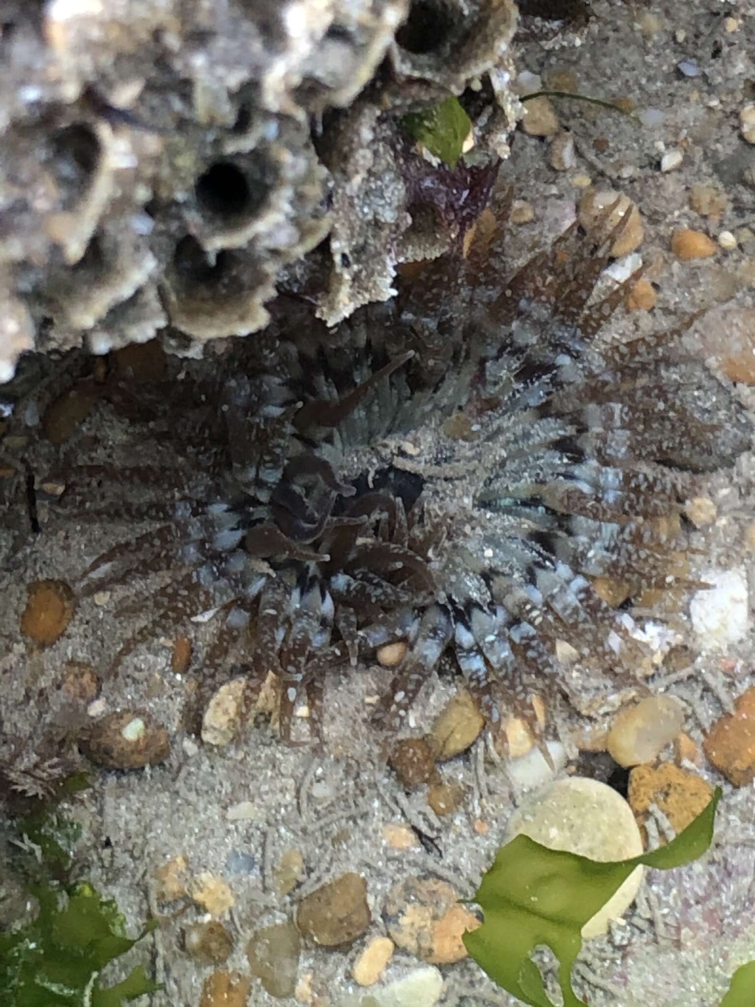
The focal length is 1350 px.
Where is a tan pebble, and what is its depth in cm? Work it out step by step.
Position in the image: (428, 919)
Edges: (393, 885), (465, 956)
Apparent span = sqrt((465 - 393)^2 + (956 - 885)^2) = 101 px
Physical span ≈ 1.3 cm
Depth = focal length * physical span / apparent span = 1350 * 1.3 / 101 = 17.4 cm
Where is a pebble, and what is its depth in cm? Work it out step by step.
Position in the image: (586, 835)
Edges: (552, 786), (632, 901)
Apparent span = sqrt((632 - 552)^2 + (901 - 786)^2) = 140 px
Physical span ≈ 1.8 cm
Depth = focal length * physical span / apparent span = 1350 * 1.8 / 140 = 17.4 cm
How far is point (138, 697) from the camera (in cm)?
17.4
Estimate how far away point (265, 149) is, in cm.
11.8
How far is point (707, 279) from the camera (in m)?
0.189
